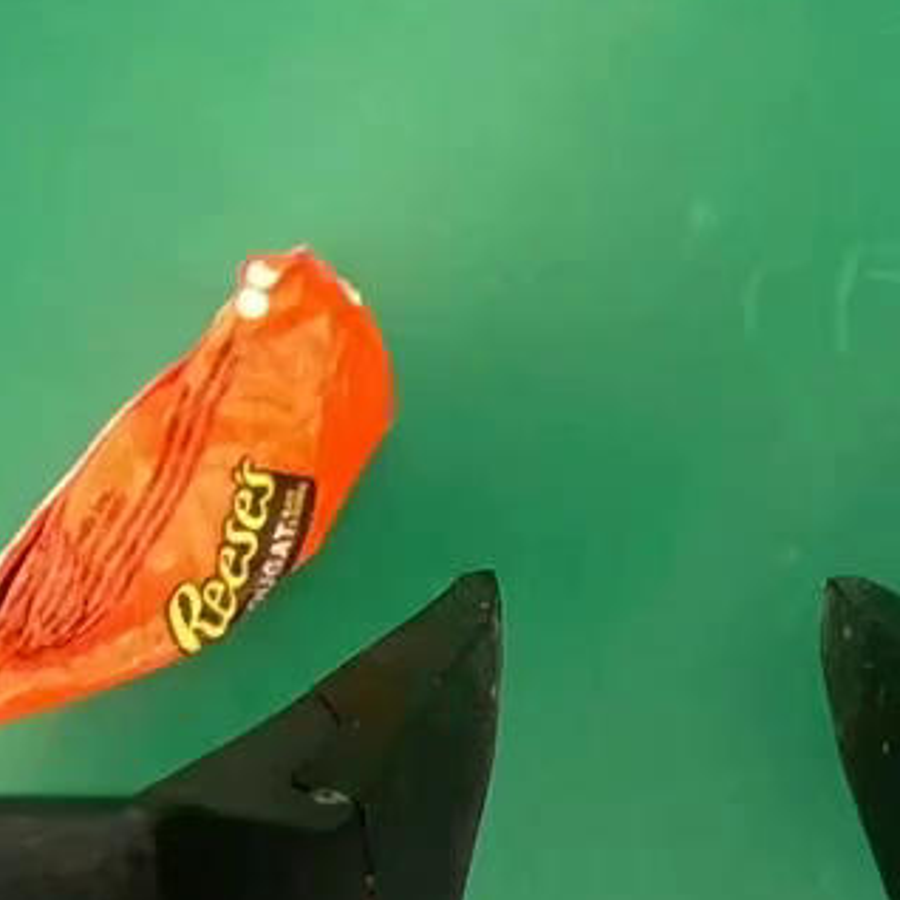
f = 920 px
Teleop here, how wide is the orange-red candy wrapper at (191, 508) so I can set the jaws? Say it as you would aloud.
three centimetres
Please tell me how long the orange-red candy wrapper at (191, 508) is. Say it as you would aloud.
eight centimetres
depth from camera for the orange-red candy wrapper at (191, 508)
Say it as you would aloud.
thirteen centimetres
